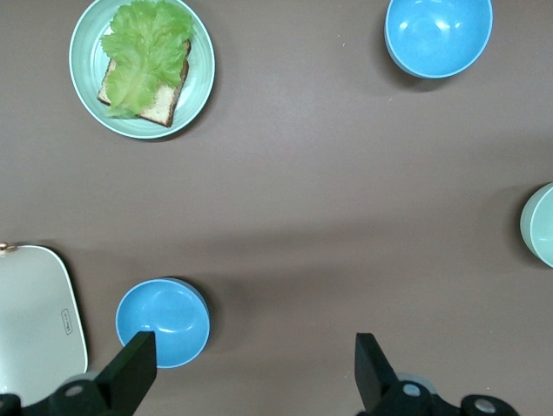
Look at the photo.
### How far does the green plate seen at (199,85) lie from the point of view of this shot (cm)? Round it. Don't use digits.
Forty-eight centimetres.

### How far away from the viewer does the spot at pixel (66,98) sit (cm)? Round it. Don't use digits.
Fifty centimetres.

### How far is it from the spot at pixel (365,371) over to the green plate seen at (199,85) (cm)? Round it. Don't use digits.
Forty-five centimetres.

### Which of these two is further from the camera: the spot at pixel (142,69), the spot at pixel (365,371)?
The spot at pixel (142,69).

